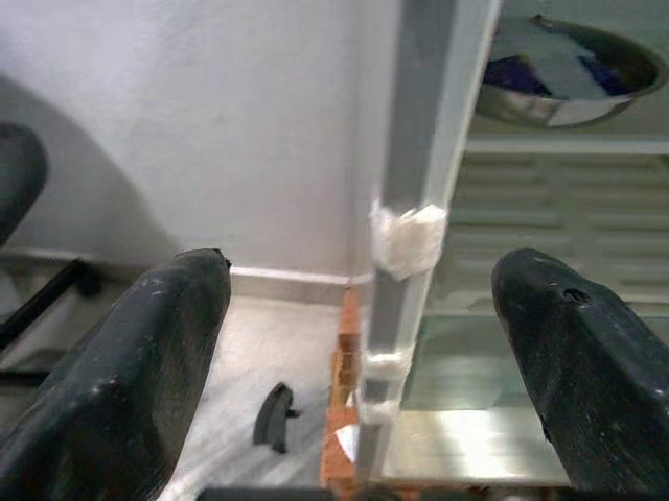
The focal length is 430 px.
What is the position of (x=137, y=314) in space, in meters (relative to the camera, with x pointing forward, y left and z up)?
(0.065, 0.031, -0.010)

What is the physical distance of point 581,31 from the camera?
0.337 m

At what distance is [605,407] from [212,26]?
0.652 m

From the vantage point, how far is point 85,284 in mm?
961

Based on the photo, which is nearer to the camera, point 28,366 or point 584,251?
point 584,251

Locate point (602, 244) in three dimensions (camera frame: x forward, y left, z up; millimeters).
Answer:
(412, -261, 7)

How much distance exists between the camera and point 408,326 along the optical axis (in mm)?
260

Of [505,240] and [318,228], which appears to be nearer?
[505,240]

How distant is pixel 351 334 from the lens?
69.1 cm

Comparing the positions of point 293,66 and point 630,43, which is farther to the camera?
point 293,66

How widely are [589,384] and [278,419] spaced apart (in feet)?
2.630

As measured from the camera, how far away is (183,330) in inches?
2.85

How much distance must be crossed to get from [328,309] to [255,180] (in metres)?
0.346

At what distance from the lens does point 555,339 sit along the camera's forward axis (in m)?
0.075

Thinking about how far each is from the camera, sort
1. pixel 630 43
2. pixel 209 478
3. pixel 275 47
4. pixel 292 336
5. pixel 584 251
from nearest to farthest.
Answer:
pixel 630 43, pixel 584 251, pixel 275 47, pixel 209 478, pixel 292 336

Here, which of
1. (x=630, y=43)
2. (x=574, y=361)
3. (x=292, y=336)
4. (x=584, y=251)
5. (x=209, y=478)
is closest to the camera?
(x=574, y=361)

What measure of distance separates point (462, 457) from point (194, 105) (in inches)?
25.10

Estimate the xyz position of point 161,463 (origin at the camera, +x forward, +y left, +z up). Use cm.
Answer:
(6.7, 2.8, -3.4)

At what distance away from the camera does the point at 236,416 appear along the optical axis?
80.1 centimetres

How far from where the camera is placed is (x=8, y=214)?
55.3cm

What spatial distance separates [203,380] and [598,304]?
0.076m

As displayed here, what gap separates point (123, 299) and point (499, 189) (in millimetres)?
457

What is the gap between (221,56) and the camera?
1.992 feet
